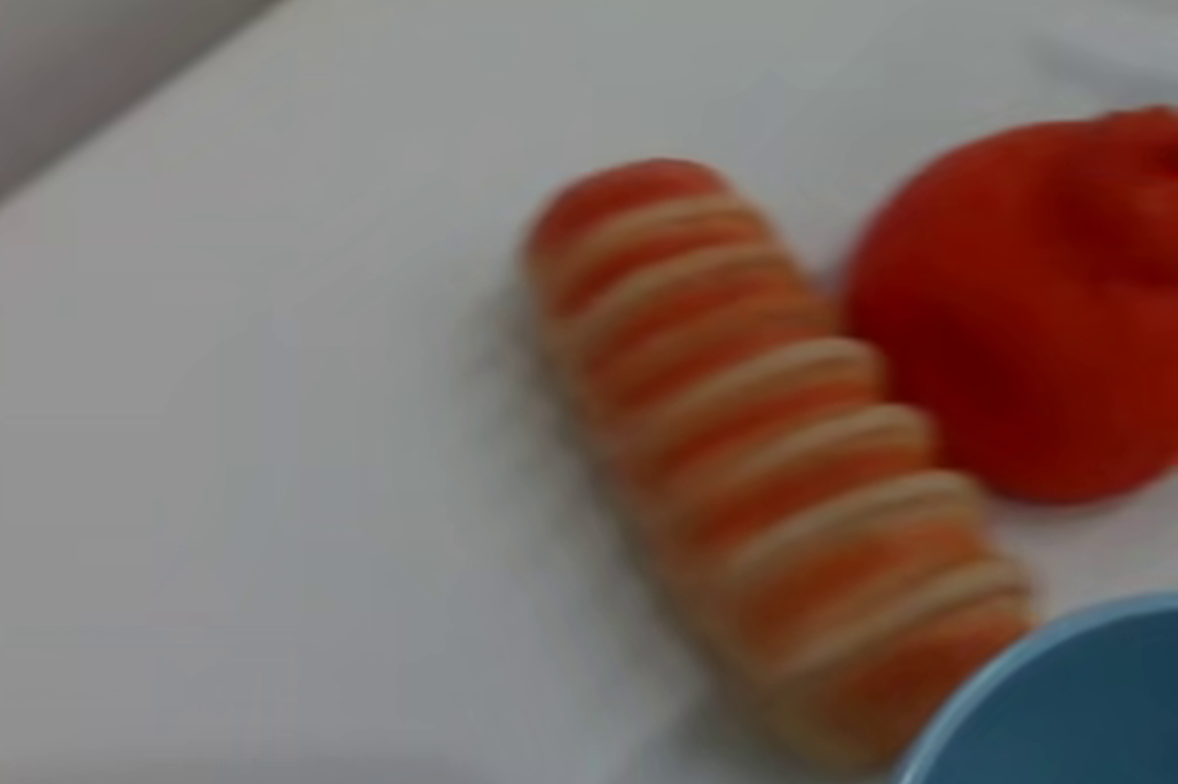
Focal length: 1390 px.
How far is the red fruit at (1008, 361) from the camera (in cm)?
29.9
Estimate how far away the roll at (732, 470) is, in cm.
28.7
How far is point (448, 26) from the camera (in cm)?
40.1
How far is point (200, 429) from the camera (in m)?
0.321
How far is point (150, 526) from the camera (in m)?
0.307
